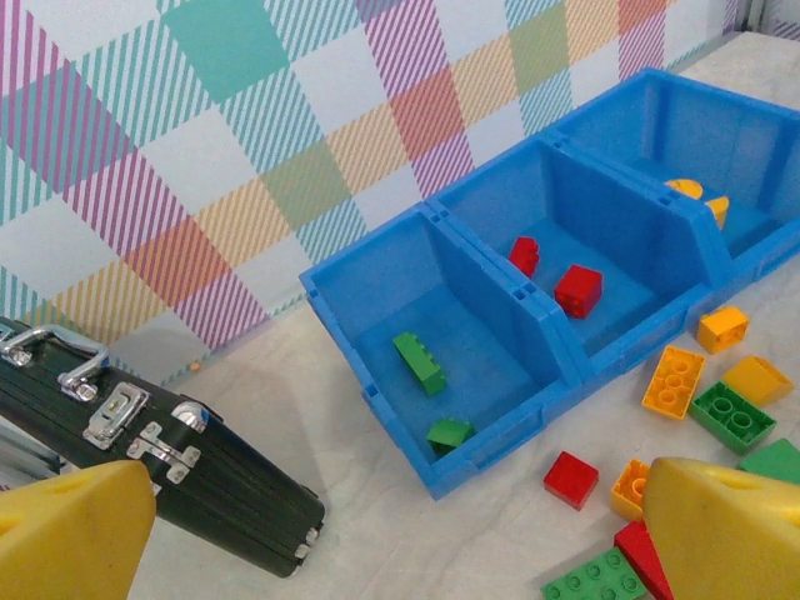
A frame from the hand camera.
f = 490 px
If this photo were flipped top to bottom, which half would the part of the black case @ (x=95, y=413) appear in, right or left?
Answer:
Left.
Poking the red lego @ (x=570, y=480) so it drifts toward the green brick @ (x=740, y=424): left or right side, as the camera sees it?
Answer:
Left.
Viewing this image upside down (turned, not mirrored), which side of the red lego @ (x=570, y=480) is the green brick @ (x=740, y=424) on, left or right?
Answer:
Left.
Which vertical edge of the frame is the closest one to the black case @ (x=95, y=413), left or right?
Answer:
Left.
